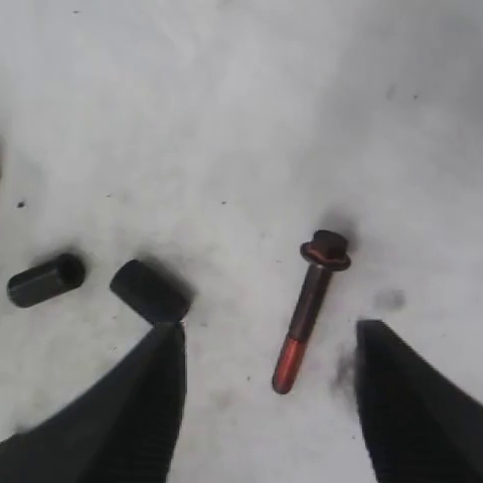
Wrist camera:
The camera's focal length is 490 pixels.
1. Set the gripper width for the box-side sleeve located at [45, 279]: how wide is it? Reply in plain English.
Roughly 17mm.
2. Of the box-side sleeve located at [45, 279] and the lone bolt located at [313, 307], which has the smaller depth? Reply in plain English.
The nearer one is the lone bolt.
